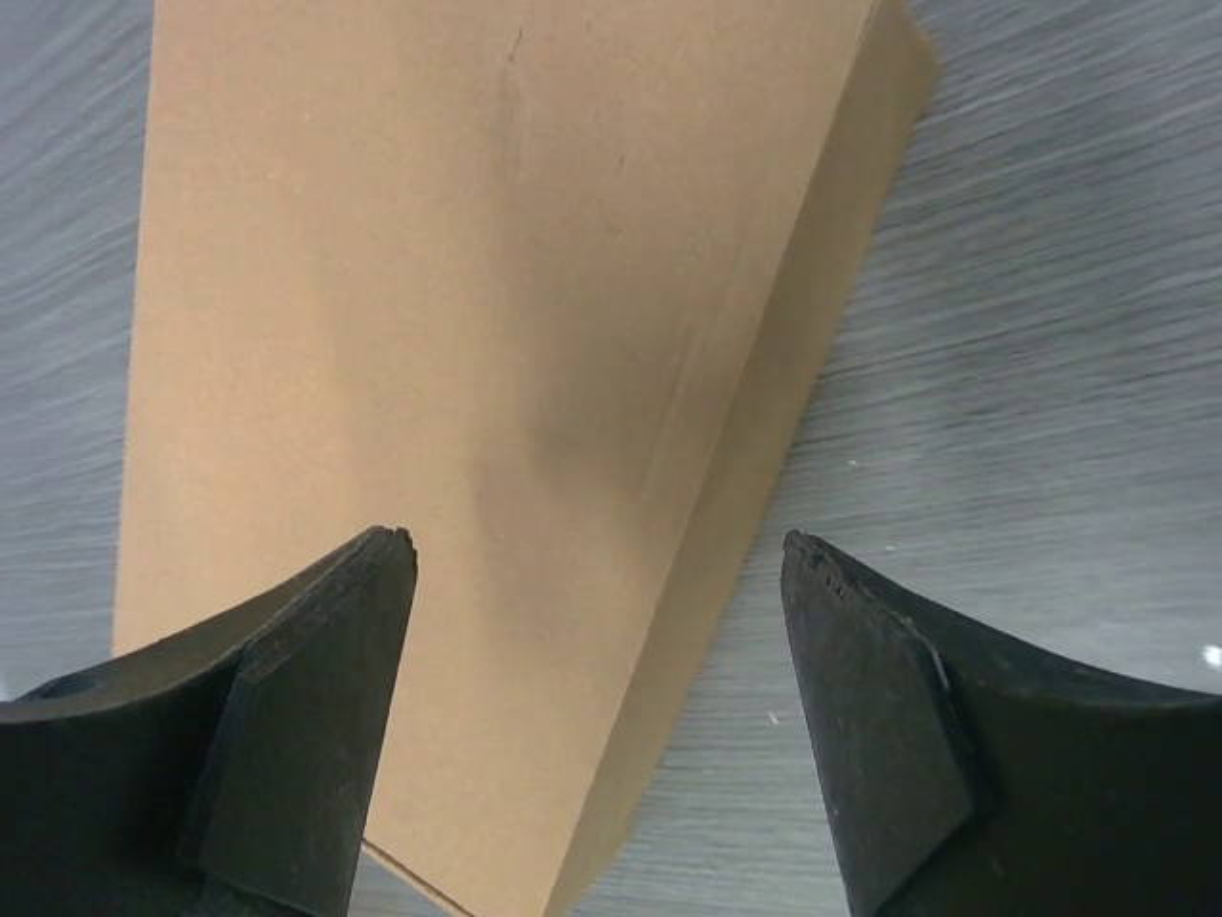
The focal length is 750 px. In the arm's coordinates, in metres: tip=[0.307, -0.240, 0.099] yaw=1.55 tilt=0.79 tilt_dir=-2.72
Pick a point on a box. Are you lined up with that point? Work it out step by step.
Box: at (493, 285)
Where the gripper would land if lowered straight down: (632, 529)
Offset right in the image ≈ -0.033 m
Offset up in the image ≈ 0.053 m
Image right, in the arm's axes = (cos(yaw), sin(yaw)) = (cos(1.55), sin(1.55)) = (0.021, 1.000)
Image up, in the arm's axes = (-sin(yaw), cos(yaw)) = (-1.000, 0.021)
Move = offset right * image right + offset up * image up = -0.033 * (0.021, 1.000) + 0.053 * (-1.000, 0.021) = (-0.054, -0.032) m
Goal = tip + move = (0.307, -0.240) + (-0.054, -0.032) = (0.253, -0.272) m
Length of the move = sqrt((-0.054)^2 + (-0.032)^2) = 0.063 m
Lined up (within 0.02 m)? 0.063 >= 0.02, so no
